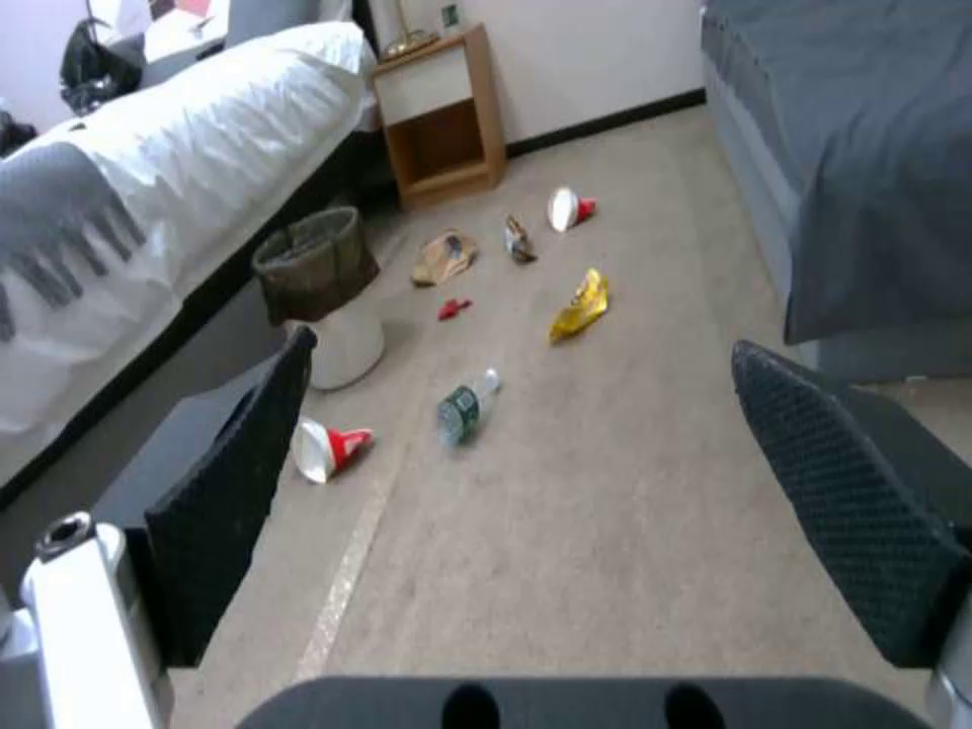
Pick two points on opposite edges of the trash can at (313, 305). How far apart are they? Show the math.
Real span ≈ 22.0 cm
Endpoints: (270, 321), (367, 285)
Span in pixels = √((367 - 270)² + (321 - 285)²) = 103 px
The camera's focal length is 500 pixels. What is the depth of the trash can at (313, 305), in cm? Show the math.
Distance = focal length · real span / span in pixels = 500 · 22.0 / 103 = 106.8 cm
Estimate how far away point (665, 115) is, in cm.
197.4
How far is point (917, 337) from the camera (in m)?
0.648
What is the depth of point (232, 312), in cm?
125.5
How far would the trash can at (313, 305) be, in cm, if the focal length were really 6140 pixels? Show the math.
Distance = focal length · real span / span in pixels = 6140 · 22.0 / 103 = 1311.5 cm
